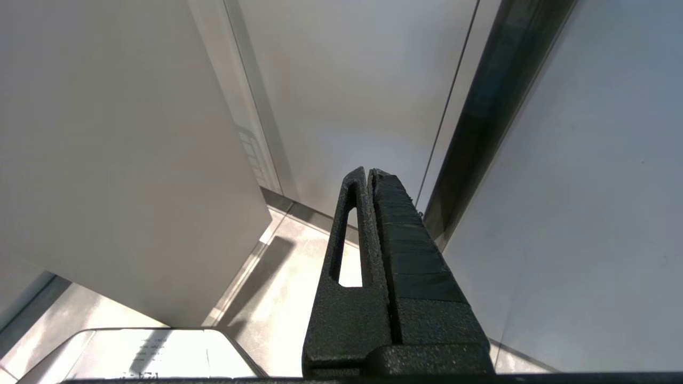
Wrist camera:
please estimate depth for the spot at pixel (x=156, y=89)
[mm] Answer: Roughly 362 millimetres.
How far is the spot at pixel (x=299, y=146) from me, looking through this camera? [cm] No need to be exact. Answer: I'd estimate 60 centimetres.
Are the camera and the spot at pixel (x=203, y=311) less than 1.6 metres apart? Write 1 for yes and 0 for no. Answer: 1
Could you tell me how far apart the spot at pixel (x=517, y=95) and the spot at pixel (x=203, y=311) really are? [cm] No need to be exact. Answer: Straight line: 63 centimetres.
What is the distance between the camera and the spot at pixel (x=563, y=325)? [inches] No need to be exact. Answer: It's 19 inches away.
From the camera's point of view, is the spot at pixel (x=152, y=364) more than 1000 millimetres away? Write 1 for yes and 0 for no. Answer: 0
